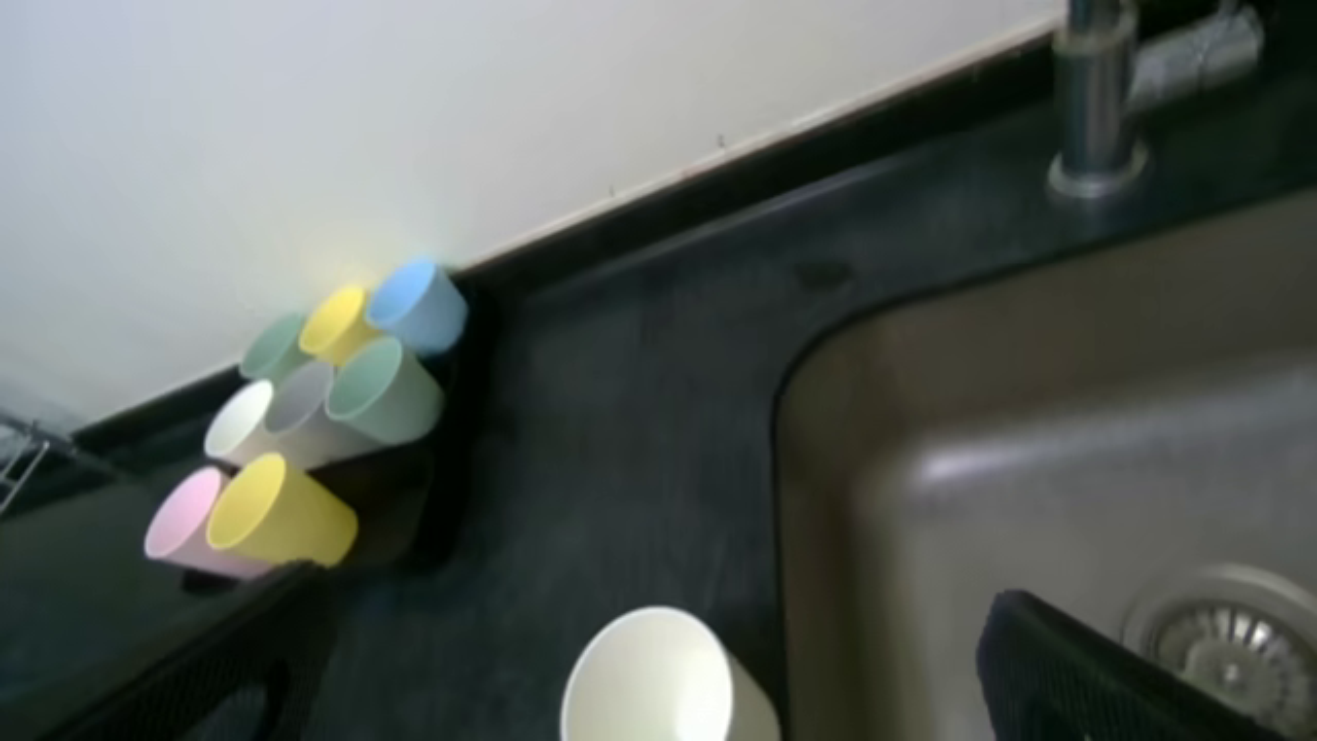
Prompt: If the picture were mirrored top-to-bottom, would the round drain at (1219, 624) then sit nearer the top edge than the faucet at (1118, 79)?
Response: Yes.

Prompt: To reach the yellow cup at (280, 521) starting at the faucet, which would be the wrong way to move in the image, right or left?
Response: Right.

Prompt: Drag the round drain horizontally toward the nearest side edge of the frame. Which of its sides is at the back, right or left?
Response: Left.

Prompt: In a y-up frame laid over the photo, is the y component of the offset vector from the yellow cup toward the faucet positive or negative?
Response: Positive.

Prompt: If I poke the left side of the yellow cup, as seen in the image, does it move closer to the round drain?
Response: Yes.

